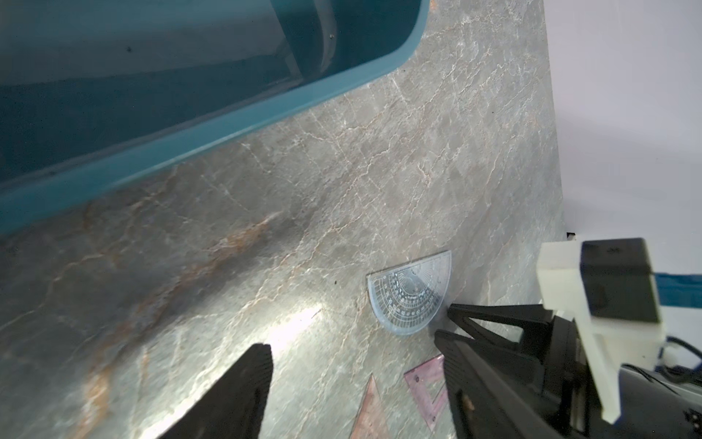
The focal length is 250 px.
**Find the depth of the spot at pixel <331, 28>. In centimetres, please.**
Maybe 15.2 centimetres.

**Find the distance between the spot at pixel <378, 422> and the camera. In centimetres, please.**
Roughly 18.7 centimetres from the viewpoint.

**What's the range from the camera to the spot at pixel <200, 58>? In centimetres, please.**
It's about 11.4 centimetres away.

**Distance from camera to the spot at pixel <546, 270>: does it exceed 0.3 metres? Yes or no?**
No

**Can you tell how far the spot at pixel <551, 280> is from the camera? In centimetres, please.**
The depth is 12.4 centimetres.

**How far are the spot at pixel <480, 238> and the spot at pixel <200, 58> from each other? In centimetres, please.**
Around 28.0 centimetres.

